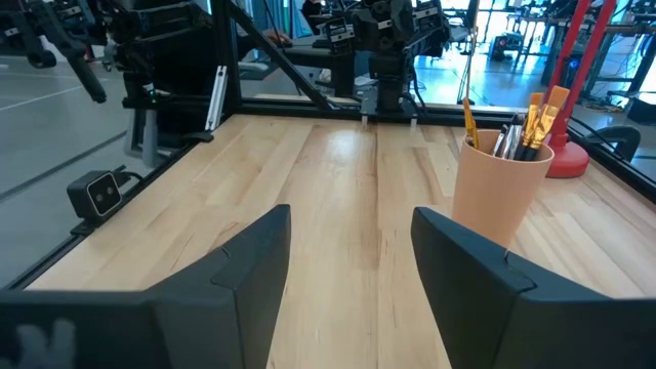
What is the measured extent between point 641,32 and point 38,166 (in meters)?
5.629

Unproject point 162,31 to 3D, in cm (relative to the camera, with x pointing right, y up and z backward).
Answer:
(-36.4, 34.5, -73.6)

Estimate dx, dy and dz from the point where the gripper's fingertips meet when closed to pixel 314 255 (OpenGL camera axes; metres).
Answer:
(-0.023, -0.057, -0.251)

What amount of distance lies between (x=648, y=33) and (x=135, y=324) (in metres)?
5.098

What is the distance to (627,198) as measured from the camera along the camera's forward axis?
476mm

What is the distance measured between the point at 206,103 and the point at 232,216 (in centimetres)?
46.6

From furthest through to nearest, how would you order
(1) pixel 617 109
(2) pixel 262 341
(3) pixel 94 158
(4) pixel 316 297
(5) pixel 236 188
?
(1) pixel 617 109, (3) pixel 94 158, (5) pixel 236 188, (4) pixel 316 297, (2) pixel 262 341

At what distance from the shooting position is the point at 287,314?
0.295 meters

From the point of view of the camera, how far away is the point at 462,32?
1.198m

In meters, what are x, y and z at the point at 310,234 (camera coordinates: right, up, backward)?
(-0.018, -0.057, -0.392)

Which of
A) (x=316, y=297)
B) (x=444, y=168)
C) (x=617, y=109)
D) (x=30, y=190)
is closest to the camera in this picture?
(x=316, y=297)

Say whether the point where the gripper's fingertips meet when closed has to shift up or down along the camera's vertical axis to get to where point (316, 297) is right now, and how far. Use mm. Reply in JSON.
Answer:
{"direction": "down", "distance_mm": 87}

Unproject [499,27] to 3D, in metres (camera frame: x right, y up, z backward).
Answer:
(2.487, 2.261, -4.702)

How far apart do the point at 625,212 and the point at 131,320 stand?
23.15 inches

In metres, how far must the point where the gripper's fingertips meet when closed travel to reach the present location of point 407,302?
0.227

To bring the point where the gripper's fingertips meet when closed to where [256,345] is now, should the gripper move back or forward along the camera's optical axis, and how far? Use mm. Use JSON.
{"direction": "back", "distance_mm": 35}

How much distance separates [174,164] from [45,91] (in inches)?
178.70

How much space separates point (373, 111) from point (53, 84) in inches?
194.12

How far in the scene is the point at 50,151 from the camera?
241.8 centimetres

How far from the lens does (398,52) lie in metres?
0.659

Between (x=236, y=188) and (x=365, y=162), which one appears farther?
(x=365, y=162)

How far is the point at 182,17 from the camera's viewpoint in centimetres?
72.6

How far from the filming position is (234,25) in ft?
2.270

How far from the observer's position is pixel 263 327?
78mm

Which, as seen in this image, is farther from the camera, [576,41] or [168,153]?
[168,153]

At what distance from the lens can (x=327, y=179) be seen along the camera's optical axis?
1.668 ft

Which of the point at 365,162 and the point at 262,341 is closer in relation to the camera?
the point at 262,341
